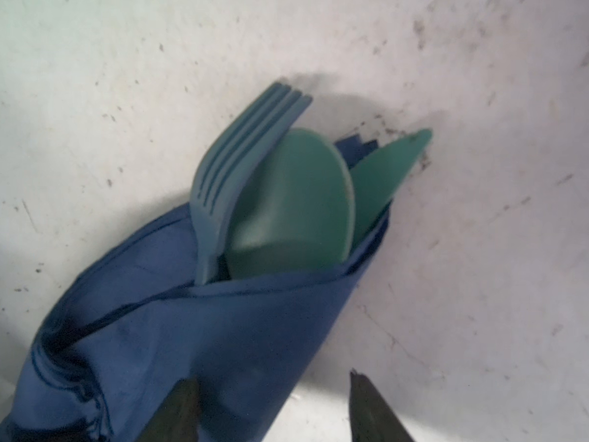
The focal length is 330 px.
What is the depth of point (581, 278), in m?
0.088
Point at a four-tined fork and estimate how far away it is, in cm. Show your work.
Pixel: (226, 174)
Endpoints: (197, 238), (282, 83)
Apparent span = sqrt((282 - 197)^2 + (238 - 83)^2) = 177 px
True span ≈ 4.8 cm
Distance from the camera = focal length * true span / apparent span = 330 * 4.8 / 177 = 8.9 cm
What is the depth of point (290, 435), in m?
0.115
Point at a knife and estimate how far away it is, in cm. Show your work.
Pixel: (384, 168)
Endpoints: (357, 163), (396, 190)
Apparent span = sqrt((396 - 357)^2 + (190 - 163)^2) = 47 px
True span ≈ 1.2 cm
Distance from the camera = focal length * true span / apparent span = 330 * 1.2 / 47 = 8.4 cm
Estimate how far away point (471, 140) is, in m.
0.088
